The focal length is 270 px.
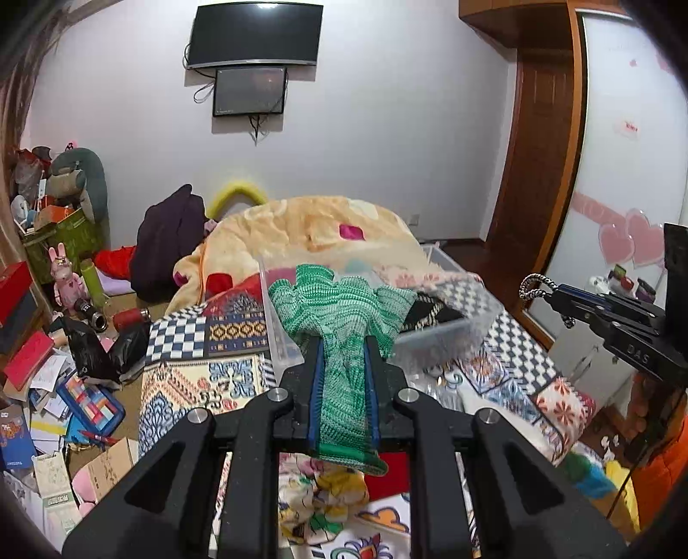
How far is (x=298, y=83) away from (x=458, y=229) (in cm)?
178.7

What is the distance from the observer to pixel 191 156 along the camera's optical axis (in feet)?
3.995

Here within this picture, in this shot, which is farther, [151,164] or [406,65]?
[406,65]

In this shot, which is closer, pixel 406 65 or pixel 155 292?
pixel 155 292

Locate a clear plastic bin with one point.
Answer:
[434, 339]

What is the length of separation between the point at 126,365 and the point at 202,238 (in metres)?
0.478

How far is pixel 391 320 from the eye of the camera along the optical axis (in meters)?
0.137

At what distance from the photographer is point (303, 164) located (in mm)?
1496

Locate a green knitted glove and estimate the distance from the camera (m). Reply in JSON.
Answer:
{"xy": [339, 310], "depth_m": 0.130}

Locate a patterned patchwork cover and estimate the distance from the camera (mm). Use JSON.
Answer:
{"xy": [206, 369], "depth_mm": 254}

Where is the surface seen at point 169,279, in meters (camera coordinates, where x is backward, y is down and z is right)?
(-0.660, 0.004, -0.518)

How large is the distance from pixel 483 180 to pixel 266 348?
2.389 meters

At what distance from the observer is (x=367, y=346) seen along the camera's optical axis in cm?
11.0

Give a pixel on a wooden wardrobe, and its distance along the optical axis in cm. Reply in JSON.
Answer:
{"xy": [533, 128], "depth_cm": 150.9}

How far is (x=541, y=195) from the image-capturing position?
1.608m

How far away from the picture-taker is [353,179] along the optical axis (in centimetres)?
166.1

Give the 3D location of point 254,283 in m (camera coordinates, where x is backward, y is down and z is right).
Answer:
(-0.518, 0.011, -0.183)

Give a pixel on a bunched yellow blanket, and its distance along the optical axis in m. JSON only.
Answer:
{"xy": [310, 227], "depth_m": 0.828}

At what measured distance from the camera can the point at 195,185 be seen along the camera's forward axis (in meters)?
1.318

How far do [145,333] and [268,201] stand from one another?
3.859 ft

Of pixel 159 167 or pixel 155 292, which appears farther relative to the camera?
pixel 159 167

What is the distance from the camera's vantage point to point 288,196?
61.89 inches
